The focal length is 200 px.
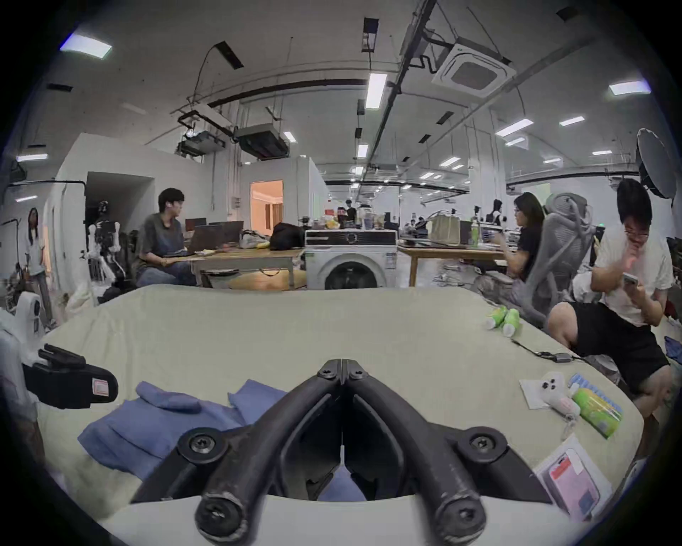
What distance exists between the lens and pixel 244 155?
5.536 m

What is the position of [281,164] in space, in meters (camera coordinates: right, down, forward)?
(-1.861, -3.390, 5.545)

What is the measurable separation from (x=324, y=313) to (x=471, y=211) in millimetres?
6713

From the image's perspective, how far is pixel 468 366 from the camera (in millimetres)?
372

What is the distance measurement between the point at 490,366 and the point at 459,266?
441.5cm

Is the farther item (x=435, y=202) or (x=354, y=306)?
(x=435, y=202)

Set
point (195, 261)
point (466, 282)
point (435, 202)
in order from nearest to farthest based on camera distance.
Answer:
point (195, 261) < point (466, 282) < point (435, 202)

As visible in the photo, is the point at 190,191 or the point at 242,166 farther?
the point at 242,166

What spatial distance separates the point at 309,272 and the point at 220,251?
0.627 meters

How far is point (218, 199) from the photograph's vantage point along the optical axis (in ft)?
16.639

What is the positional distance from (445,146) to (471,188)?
7.241 ft

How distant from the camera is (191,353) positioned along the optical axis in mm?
406

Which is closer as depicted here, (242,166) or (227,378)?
(227,378)

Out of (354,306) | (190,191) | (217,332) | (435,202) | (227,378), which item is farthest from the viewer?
(435,202)

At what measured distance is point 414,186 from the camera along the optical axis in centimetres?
724.9

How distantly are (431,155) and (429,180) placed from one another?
109.1 cm

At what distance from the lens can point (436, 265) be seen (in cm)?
422.5

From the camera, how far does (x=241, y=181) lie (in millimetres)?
5565

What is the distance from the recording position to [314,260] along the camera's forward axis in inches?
50.04

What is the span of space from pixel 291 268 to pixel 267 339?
2.802ft

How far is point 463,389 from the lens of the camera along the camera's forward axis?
0.309m

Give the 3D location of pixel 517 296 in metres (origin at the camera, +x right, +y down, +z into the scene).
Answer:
(0.978, 0.130, 0.835)

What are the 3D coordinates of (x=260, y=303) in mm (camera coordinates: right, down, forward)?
(-336, 125, 792)
